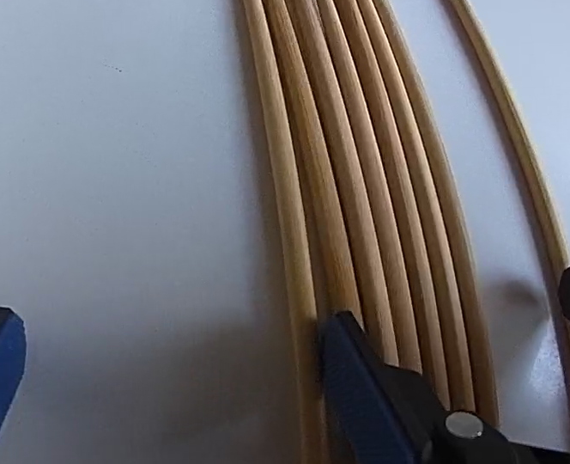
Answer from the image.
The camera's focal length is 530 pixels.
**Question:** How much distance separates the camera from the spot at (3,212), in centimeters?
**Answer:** The spot at (3,212) sits about 12.2 cm away.

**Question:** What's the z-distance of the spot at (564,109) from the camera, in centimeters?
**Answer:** Looks like 17.9 cm.

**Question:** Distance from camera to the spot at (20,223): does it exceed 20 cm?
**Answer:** nope

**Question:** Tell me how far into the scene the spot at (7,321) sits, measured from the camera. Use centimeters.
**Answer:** I'd say 10.1 cm.

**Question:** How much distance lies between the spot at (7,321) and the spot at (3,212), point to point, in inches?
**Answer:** Best guess: 1.4 in.

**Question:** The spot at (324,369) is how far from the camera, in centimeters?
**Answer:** Maybe 12.5 cm.

